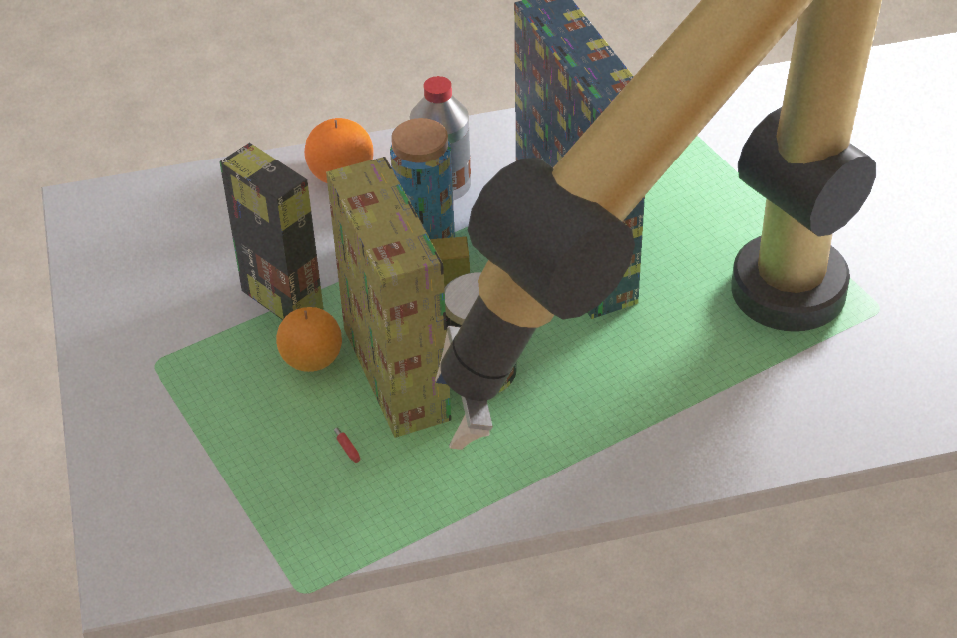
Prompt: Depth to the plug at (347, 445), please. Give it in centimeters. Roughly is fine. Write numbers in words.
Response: One hundred seventy centimetres.

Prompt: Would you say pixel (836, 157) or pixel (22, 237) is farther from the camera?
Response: Pixel (22, 237).

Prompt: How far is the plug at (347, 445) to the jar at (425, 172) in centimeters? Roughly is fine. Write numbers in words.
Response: Thirty centimetres.

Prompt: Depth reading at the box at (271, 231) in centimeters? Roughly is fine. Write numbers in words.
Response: One hundred seventy-four centimetres.

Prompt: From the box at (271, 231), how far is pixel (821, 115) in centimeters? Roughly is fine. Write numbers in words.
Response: Fifty-five centimetres.

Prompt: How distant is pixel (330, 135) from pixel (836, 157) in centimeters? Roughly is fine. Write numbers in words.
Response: Fifty-seven centimetres.

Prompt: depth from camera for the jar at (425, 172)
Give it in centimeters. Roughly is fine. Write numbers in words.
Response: One hundred eighty centimetres.

